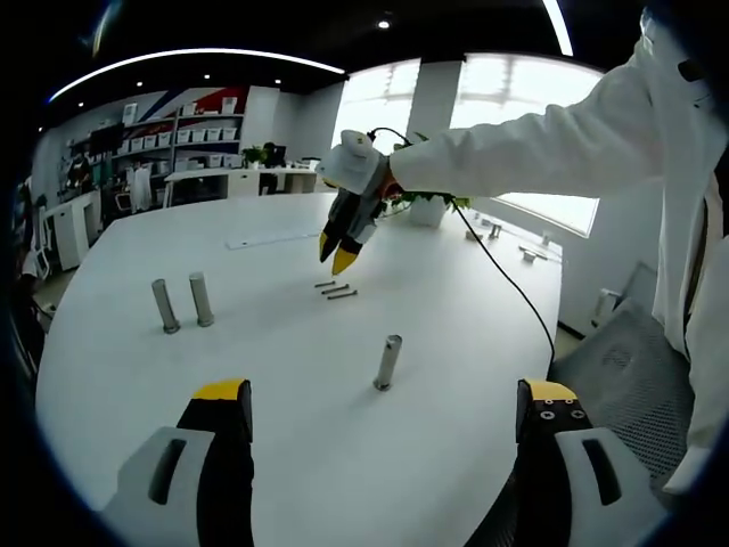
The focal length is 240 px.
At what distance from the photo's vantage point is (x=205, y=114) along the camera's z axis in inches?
118.06

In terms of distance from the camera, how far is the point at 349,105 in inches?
136.02

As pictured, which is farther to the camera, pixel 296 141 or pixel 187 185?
pixel 296 141

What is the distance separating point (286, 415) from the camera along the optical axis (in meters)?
0.174

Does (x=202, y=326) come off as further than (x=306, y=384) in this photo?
Yes

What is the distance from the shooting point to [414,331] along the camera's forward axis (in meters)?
0.320

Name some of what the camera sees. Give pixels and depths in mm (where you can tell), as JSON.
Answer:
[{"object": "black cable", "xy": [514, 285]}, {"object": "lone pin", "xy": [387, 362], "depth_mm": 206}]

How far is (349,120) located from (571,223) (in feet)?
12.182

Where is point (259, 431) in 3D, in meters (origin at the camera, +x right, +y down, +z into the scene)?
(-0.100, 0.127, 0.152)

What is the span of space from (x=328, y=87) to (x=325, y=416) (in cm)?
546.9

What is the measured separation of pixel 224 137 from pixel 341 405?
546.4 centimetres

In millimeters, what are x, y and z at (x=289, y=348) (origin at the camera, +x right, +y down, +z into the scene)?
(-100, 78, 248)

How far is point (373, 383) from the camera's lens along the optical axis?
22.8 cm

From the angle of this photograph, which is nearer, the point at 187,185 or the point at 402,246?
the point at 402,246

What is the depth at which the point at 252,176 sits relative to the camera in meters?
2.385

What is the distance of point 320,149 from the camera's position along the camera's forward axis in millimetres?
4188

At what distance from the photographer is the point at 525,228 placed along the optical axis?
2.020 m

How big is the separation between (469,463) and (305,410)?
0.154 meters
